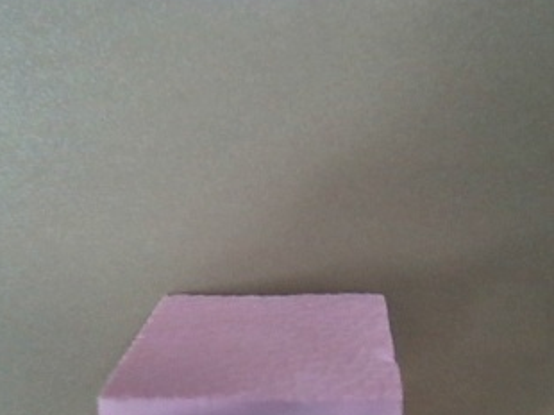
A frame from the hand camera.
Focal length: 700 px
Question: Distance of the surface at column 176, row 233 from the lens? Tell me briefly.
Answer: Roughly 18.3 centimeters.

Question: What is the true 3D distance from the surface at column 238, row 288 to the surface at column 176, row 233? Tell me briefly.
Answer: About 2.2 centimeters apart.

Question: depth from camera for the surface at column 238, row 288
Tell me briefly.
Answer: About 18.5 centimeters from the camera.

